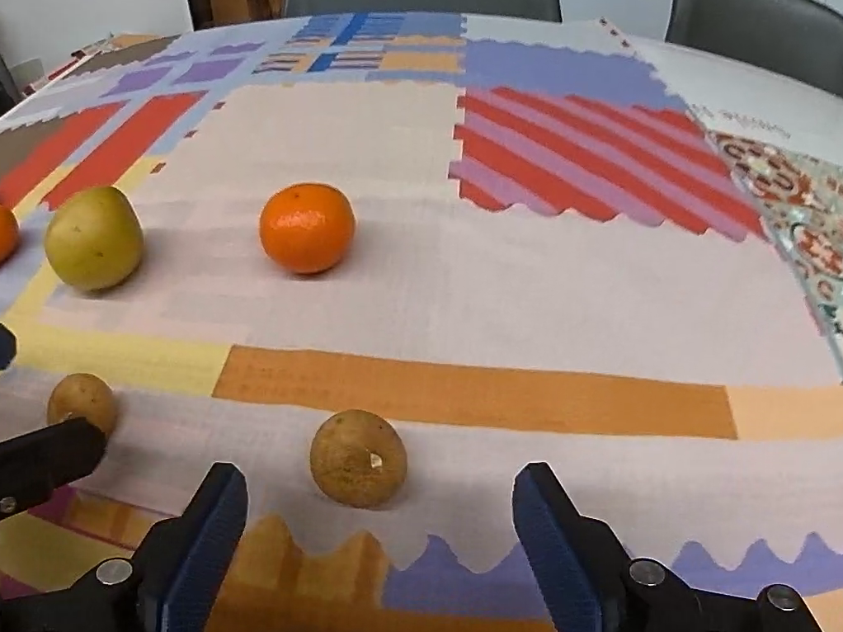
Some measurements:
Q1. Treated as a south-up map, would the green apple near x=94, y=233 lie to the south of the small brown fruit near x=355, y=459?
A1. yes

Q2. If the camera had to face the green apple squarely, which way would it rotate, right or left?
A2. left

Q3. If the small brown fruit near x=355, y=459 shifted slightly left in the frame, would the horizontal distance between the small brown fruit near x=355, y=459 and the green apple shrink?
A3. yes

